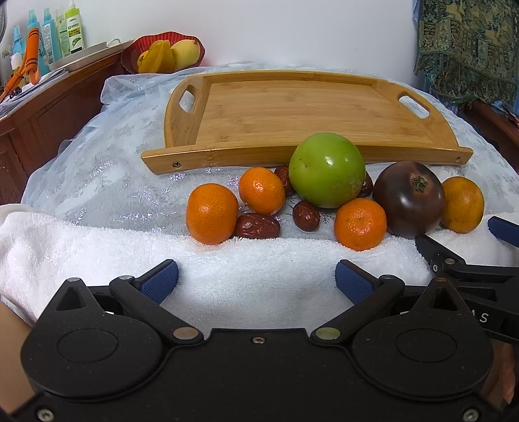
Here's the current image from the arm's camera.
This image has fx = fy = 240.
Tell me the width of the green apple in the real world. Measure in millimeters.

56

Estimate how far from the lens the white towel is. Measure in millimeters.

156

